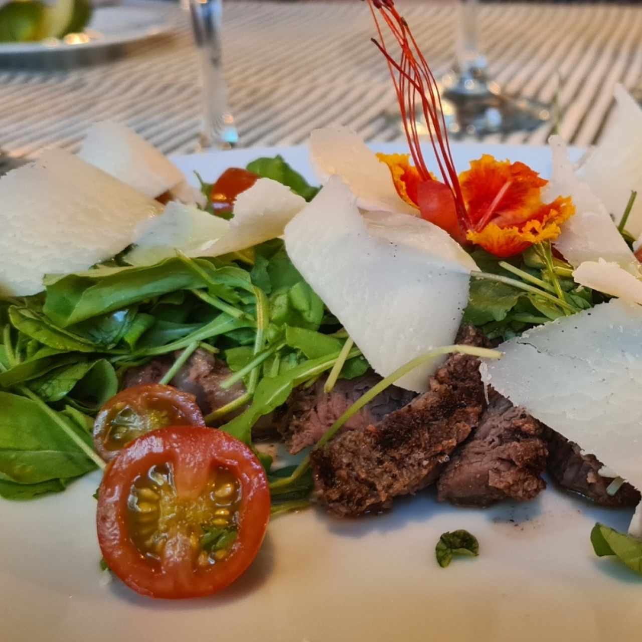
The z-distance from the camera to the spot at 569,194 is 240 mm.
The grilled beef slice at 403,442 and the spot at 79,220 sit about 81 mm from each other.
In this image, the depth of the grilled beef slice at 403,442 is roughly 214 mm.
The arugula leaf at 132,288 has a depth from the camera of 237 mm.
